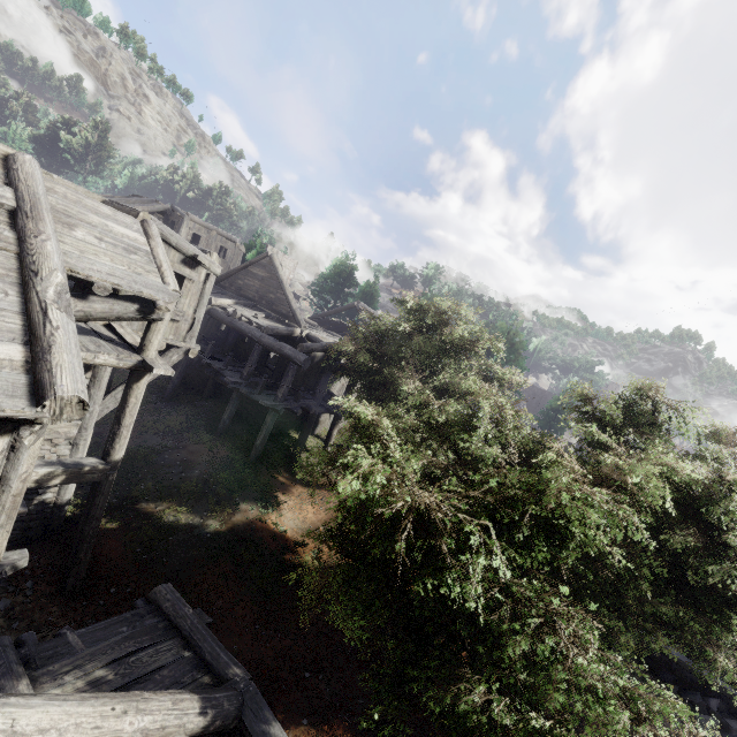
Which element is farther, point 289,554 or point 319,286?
point 319,286

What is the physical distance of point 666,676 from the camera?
13.3m

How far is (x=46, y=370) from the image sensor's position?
4.84 metres

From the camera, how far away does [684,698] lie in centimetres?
1273

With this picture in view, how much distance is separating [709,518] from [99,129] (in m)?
76.2

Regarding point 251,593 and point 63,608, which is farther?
point 251,593

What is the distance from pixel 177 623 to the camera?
6039 millimetres

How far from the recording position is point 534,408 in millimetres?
46594

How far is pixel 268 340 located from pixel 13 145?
73613 mm

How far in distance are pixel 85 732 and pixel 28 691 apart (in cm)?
205

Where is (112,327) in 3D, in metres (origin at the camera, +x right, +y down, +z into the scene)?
(-6.58, -1.05, 9.46)

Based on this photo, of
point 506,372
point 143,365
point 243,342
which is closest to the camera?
point 143,365

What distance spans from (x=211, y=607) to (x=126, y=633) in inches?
190

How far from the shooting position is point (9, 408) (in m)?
4.42

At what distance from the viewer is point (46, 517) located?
10211 millimetres

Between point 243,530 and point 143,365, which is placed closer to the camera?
point 143,365

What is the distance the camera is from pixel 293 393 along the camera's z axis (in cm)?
1850

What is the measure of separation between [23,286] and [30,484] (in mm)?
4450

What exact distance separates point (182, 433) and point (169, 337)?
6480 millimetres

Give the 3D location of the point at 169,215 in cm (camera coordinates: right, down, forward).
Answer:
(-1500, -1152, 2783)

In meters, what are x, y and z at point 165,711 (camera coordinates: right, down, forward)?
(-2.17, 3.66, 3.94)

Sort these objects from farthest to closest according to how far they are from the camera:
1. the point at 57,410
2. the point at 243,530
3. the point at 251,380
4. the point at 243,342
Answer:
the point at 243,342 > the point at 251,380 > the point at 243,530 > the point at 57,410

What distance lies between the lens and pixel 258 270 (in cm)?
2116
